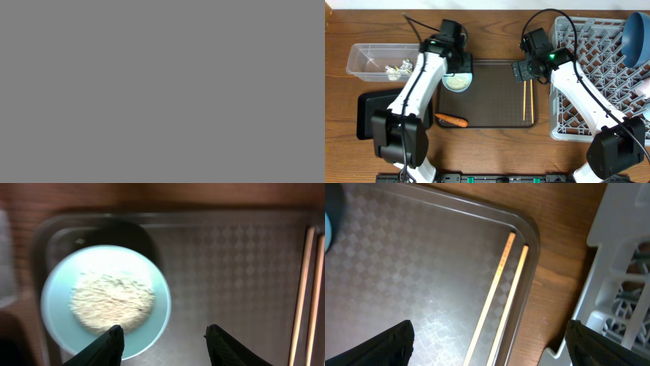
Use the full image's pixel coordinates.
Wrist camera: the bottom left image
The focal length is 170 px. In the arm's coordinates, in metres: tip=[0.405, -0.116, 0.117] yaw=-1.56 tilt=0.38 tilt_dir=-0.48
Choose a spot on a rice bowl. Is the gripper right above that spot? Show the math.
Rice bowl: pixel (103, 300)
Spot straight below the gripper: (145, 290)
Offset right in the picture: about -0.050 m
Offset up in the picture: about -0.008 m
Picture right, in the arm's axes = (cos(yaw), sin(yaw)) = (cos(-1.56), sin(-1.56)) = (0.011, -1.000)
Picture up, in the arm's axes = (-sin(yaw), cos(yaw)) = (1.000, 0.011)
Move = offset right * picture right + offset up * picture up = -0.050 * (0.011, -1.000) + (-0.008) * (1.000, 0.011) = (-0.009, 0.050) m
New position = tip + move = (0.405, -0.116) + (-0.009, 0.050) = (0.396, -0.066) m
Distance to move = sqrt((-0.009)^2 + 0.050^2) = 0.051 m
Lined up (within 0.02 m)? 0.051 >= 0.02, so no
